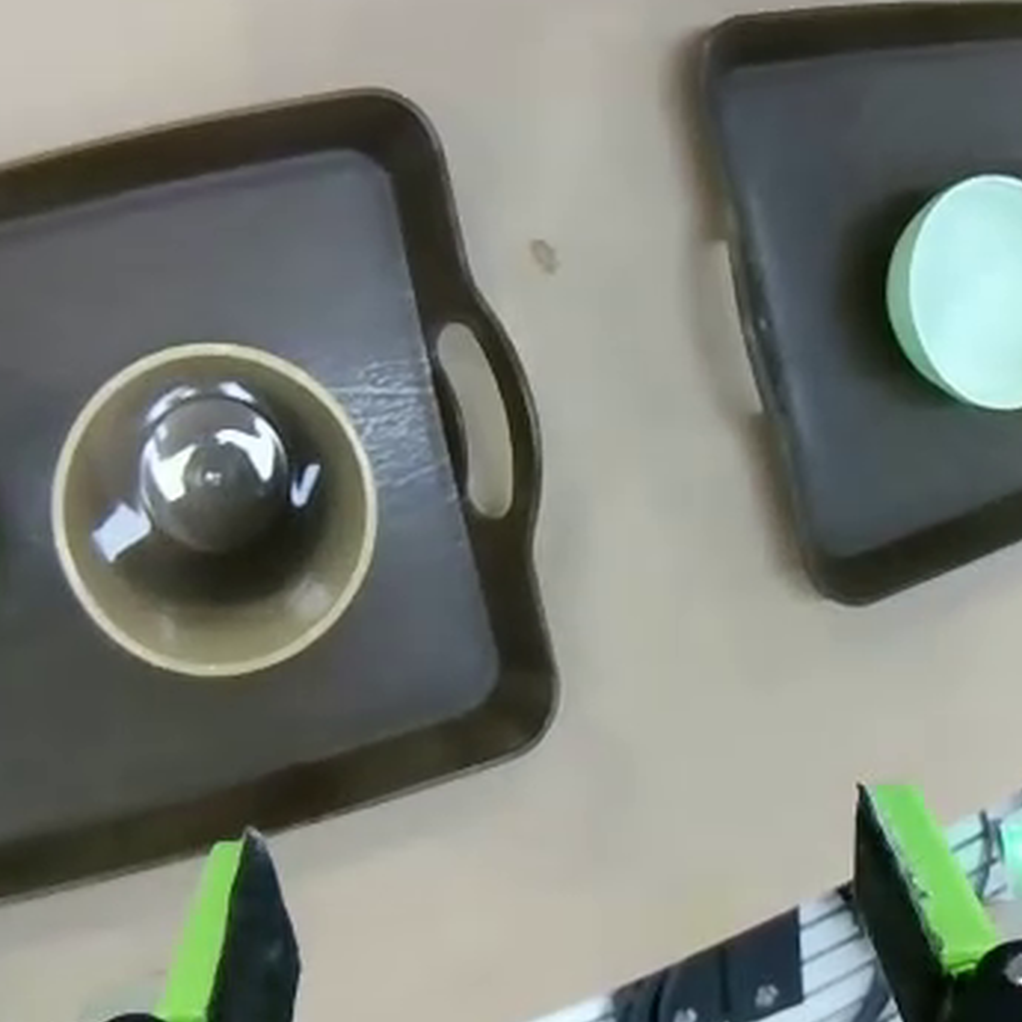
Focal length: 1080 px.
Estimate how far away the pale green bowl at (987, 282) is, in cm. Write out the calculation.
Physical size ~ 11.4 cm
Edges: (986, 176), (986, 407)
Size in pixels = 407 - 176 = 231 px
Depth = focal length * physical size / size in pixels = 1080 * 11.4 / 231 = 53.3 cm
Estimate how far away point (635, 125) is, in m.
0.48
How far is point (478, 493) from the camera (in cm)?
46.4
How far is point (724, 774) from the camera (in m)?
0.52
